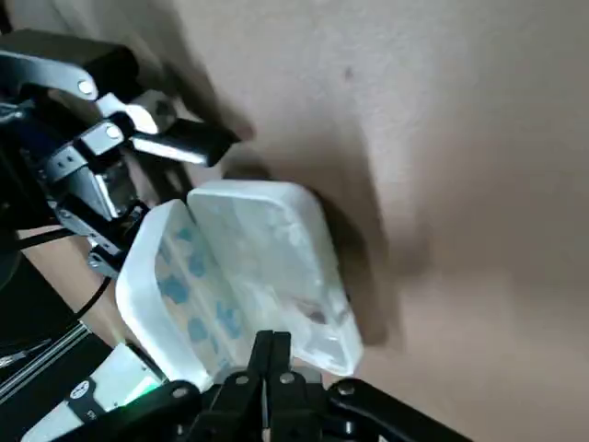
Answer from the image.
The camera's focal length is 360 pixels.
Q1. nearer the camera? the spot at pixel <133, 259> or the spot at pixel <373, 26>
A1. spot at pixel <373, 26>

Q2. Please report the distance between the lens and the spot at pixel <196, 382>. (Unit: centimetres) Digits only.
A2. 16.5

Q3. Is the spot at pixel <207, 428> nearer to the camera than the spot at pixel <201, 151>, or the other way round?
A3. spot at pixel <207, 428>

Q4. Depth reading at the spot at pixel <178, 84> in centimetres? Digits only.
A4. 16.1

